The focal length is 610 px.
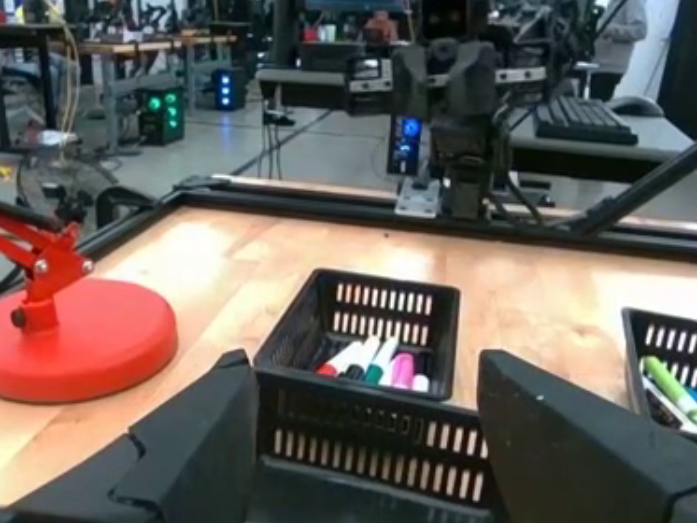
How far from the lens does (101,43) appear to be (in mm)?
3220

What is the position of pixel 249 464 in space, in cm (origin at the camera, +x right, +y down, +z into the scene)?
(-1.6, 3.2, 9.3)

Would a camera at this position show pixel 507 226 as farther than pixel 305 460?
Yes

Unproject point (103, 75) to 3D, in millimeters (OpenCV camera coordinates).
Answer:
(-1438, -1090, 3455)

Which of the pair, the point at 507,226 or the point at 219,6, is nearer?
the point at 507,226

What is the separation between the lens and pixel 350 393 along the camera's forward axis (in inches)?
12.53

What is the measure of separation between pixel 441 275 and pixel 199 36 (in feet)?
11.717

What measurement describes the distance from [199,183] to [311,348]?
1.453 feet

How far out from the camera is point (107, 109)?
3.493 m

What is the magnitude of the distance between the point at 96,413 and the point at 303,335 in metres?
0.146

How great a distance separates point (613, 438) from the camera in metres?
0.072

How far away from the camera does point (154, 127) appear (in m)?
3.724

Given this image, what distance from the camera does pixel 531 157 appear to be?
39.09 inches

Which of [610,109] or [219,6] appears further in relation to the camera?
[219,6]

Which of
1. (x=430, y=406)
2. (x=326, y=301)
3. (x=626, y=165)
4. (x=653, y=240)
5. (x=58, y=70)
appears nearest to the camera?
(x=430, y=406)

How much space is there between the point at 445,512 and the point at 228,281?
32.7 cm

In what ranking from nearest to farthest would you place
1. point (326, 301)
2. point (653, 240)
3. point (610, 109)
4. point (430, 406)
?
1. point (430, 406)
2. point (326, 301)
3. point (653, 240)
4. point (610, 109)

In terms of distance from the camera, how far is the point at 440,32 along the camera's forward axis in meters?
0.556

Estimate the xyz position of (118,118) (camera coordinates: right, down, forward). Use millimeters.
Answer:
(-1408, -873, 3611)

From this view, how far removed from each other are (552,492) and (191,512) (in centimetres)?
4.7

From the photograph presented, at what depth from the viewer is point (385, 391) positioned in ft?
1.057

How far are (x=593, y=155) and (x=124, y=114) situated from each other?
3.298m

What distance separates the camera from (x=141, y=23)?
3649 millimetres
